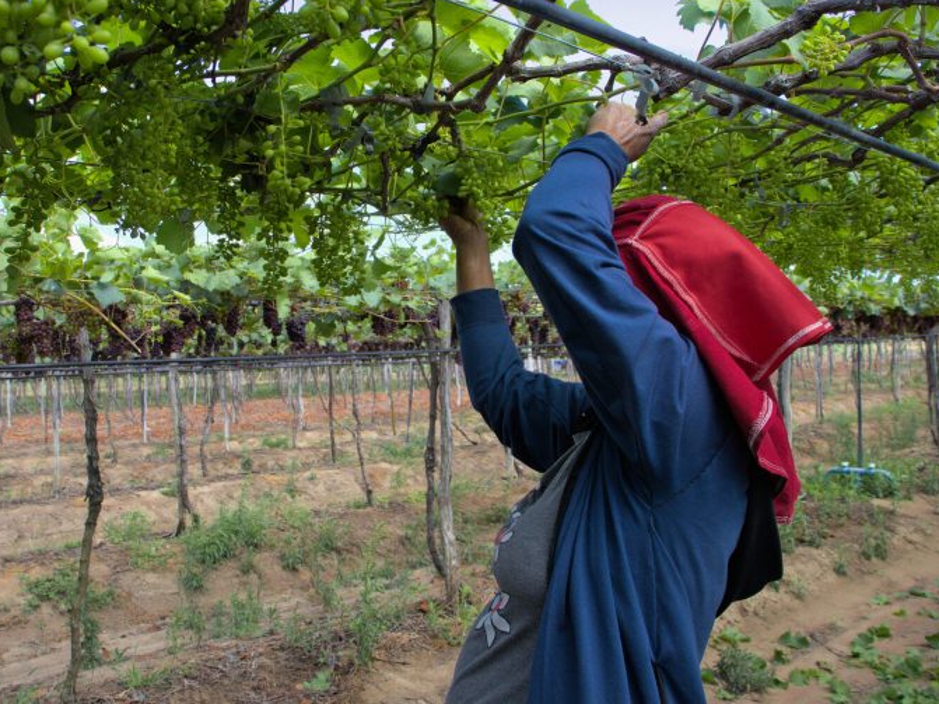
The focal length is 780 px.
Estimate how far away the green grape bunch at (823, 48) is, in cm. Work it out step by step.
Opposite edges: (807, 66), (843, 30)
Real size: about 13.6 cm
Apparent size = sqrt((843 - 807)^2 + (66 - 30)^2) = 51 px
Depth = focal length * real size / apparent size = 780 * 13.6 / 51 = 208.0 cm
